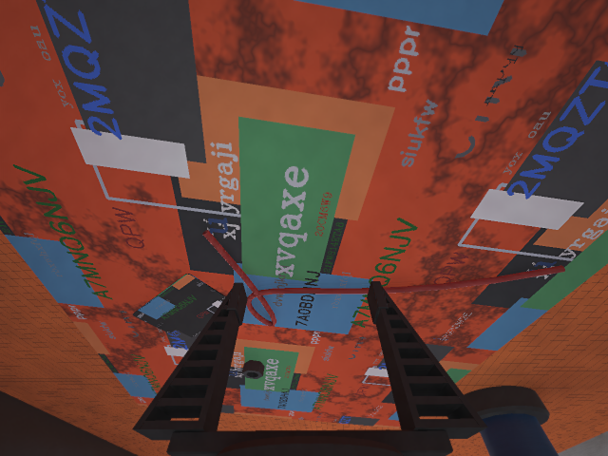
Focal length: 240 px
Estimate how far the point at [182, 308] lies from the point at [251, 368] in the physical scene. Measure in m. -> 0.101
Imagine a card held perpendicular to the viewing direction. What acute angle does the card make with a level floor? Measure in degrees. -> 37
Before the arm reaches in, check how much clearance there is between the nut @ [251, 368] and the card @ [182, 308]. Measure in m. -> 0.064
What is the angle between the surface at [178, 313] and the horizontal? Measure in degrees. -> 0
